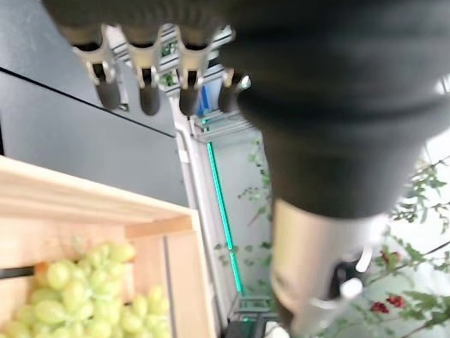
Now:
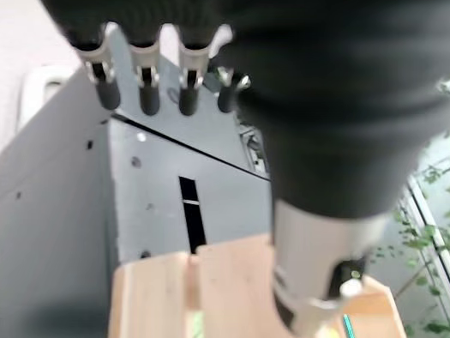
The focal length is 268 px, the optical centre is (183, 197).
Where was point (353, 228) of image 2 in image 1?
on the gripper
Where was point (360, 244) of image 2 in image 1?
on the gripper
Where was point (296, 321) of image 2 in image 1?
on the gripper
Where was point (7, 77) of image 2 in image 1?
out of view
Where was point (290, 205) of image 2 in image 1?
on the gripper
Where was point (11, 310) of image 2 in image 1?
out of view
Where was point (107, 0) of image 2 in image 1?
on the gripper
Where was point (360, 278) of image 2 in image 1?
on the gripper
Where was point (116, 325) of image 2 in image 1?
out of view
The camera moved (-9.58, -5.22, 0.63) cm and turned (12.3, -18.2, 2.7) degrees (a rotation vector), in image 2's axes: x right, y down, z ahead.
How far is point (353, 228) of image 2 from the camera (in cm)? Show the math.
Same point in image 1: it moves with the camera, so can't triangulate
Depth by eye ≈ 6.3 cm
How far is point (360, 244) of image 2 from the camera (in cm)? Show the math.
Same point in image 1: it moves with the camera, so can't triangulate
Depth by eye ≈ 6.6 cm
